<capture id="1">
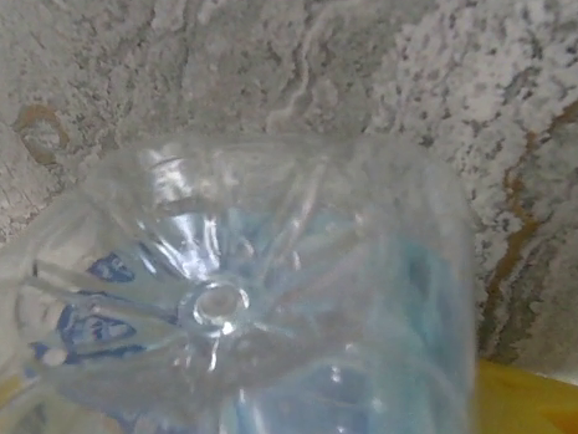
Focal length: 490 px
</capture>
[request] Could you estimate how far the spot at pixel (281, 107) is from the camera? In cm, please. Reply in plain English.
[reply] The depth at the spot at pixel (281, 107) is 7 cm.
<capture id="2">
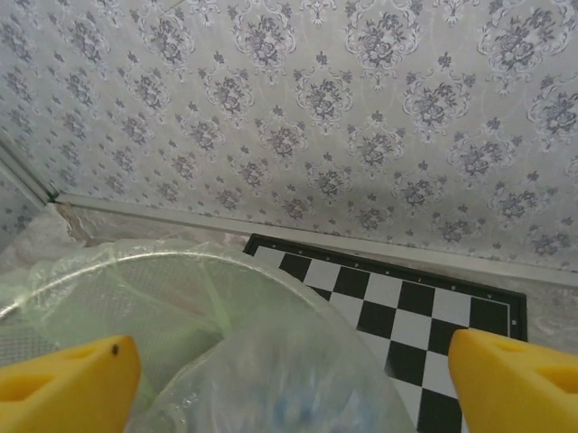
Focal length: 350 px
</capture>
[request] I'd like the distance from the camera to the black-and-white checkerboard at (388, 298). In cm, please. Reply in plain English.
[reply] Relative to the camera, the black-and-white checkerboard at (388, 298) sits at a depth of 43 cm.
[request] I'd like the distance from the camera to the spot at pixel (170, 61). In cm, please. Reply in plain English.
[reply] In this image, the depth of the spot at pixel (170, 61) is roughly 41 cm.
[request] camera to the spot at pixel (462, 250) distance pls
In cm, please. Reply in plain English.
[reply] Along the camera's viewing axis, the spot at pixel (462, 250) is 51 cm out.
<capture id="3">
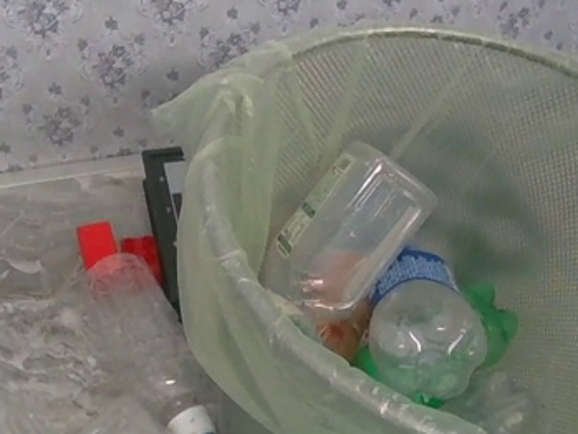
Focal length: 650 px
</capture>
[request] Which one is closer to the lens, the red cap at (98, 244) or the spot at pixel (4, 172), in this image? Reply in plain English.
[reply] The nearer to the camera, of the red cap at (98, 244) and the spot at pixel (4, 172), is the red cap at (98, 244).
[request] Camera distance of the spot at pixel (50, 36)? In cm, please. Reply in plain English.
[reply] The estimated depth of the spot at pixel (50, 36) from the camera is 57 cm.
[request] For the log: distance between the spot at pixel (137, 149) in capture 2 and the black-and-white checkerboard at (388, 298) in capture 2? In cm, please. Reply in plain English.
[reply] The spot at pixel (137, 149) in capture 2 and the black-and-white checkerboard at (388, 298) in capture 2 sit about 43 cm from each other.
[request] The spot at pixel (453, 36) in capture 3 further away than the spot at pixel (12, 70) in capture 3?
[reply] No
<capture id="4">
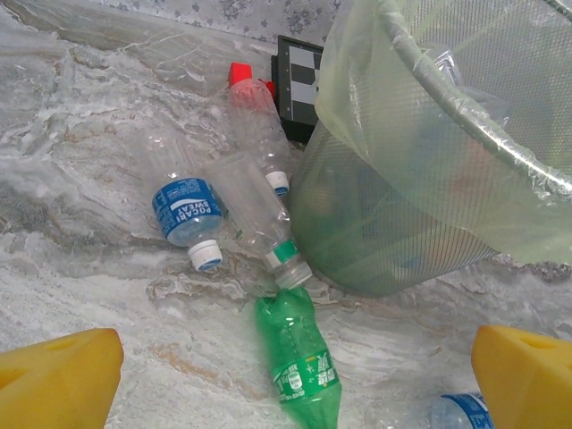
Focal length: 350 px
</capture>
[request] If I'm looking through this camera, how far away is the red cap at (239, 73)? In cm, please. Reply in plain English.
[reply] The camera sees the red cap at (239, 73) at a depth of 51 cm.
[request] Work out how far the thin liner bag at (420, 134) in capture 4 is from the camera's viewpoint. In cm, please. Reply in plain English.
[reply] The thin liner bag at (420, 134) in capture 4 appears at a camera distance of 21 cm.
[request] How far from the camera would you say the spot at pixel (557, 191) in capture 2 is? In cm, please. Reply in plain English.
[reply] The range from the camera to the spot at pixel (557, 191) in capture 2 is 39 cm.
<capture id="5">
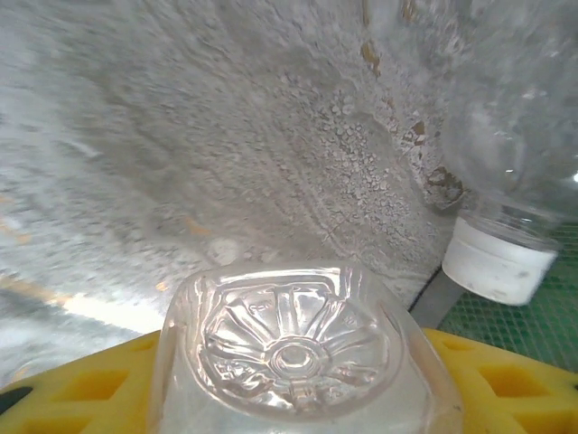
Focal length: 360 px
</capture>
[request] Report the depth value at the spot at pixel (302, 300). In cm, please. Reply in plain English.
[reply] Seen from the camera, the spot at pixel (302, 300) lies at a depth of 9 cm.
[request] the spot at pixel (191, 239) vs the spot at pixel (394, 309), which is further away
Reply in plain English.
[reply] Checking the spot at pixel (191, 239) against the spot at pixel (394, 309), the farther from the camera turns out to be the spot at pixel (191, 239).
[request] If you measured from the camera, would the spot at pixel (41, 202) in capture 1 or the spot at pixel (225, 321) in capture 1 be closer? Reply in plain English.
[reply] Looking at the spot at pixel (41, 202) in capture 1 and the spot at pixel (225, 321) in capture 1, what sits nearer the lens is the spot at pixel (225, 321) in capture 1.
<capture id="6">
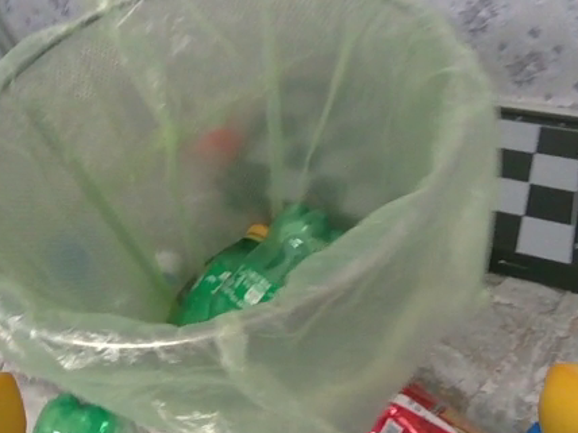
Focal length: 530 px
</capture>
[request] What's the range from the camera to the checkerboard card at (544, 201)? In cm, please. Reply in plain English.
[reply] The range from the camera to the checkerboard card at (544, 201) is 48 cm.
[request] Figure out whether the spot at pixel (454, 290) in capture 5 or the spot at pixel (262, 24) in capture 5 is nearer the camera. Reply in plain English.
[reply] Out of the spot at pixel (262, 24) in capture 5 and the spot at pixel (454, 290) in capture 5, closest to the camera is the spot at pixel (262, 24) in capture 5.
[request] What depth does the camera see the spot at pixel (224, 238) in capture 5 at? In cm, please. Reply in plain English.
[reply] The spot at pixel (224, 238) in capture 5 appears at a camera distance of 12 cm.
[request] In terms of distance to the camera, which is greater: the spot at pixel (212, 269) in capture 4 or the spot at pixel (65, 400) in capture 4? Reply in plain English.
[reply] Checking the spot at pixel (212, 269) in capture 4 against the spot at pixel (65, 400) in capture 4, the farther from the camera turns out to be the spot at pixel (212, 269) in capture 4.
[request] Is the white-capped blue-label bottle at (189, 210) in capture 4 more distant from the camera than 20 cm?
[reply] Yes
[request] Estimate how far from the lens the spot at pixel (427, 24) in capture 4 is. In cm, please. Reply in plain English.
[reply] Looking through the camera, the spot at pixel (427, 24) in capture 4 is about 36 cm away.
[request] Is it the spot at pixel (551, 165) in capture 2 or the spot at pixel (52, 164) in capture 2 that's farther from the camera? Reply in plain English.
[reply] Comparing how far the spot at pixel (551, 165) in capture 2 and the spot at pixel (52, 164) in capture 2 are from the camera, the farther is the spot at pixel (52, 164) in capture 2.
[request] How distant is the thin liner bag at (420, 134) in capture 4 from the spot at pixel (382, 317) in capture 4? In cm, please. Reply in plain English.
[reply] From the spot at pixel (382, 317) in capture 4 to the thin liner bag at (420, 134) in capture 4 it is 29 cm.
